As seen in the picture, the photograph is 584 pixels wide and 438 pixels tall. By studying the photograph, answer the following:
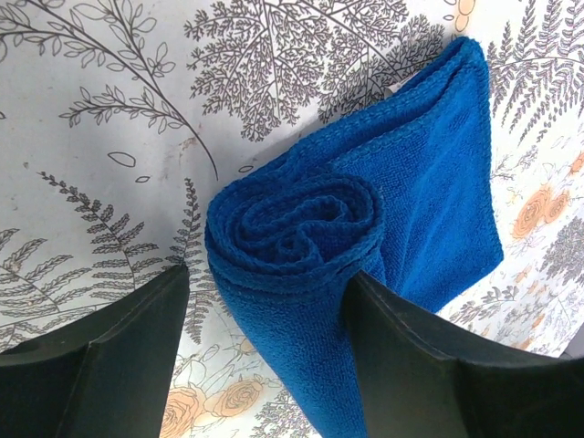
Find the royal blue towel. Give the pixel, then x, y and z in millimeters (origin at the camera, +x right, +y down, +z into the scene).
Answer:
[430,173], at (65, -21, 188)

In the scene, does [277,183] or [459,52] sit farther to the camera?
[459,52]

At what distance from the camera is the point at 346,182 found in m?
0.145

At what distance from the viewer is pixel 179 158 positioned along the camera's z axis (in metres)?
0.127

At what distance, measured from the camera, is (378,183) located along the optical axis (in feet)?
0.546

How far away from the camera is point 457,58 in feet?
0.554

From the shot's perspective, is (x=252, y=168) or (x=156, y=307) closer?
(x=156, y=307)

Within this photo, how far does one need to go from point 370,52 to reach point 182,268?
0.108 metres

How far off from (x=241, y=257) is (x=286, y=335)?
3.3 cm

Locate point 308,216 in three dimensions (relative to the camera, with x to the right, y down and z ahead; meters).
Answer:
(0.006, -0.001, 0.141)

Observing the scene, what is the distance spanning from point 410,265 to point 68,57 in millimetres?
175

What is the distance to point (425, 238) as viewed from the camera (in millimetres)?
206

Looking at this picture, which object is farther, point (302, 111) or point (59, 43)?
point (302, 111)

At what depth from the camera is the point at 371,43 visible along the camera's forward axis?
0.493 feet

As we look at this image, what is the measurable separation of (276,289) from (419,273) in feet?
0.402

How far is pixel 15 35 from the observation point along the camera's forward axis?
8.9 cm

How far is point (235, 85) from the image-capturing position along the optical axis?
0.127 meters

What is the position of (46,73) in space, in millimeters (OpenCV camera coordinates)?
(-63, -37, 96)
